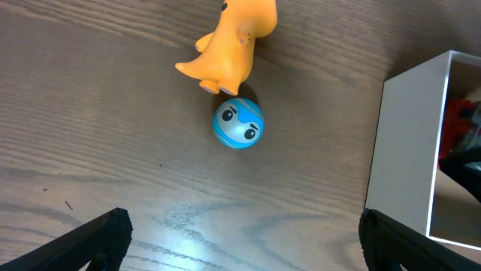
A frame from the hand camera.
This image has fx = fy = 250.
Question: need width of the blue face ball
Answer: Roughly 54 mm

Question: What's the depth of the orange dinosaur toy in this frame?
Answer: Roughly 265 mm

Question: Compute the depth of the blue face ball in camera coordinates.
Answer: Roughly 257 mm

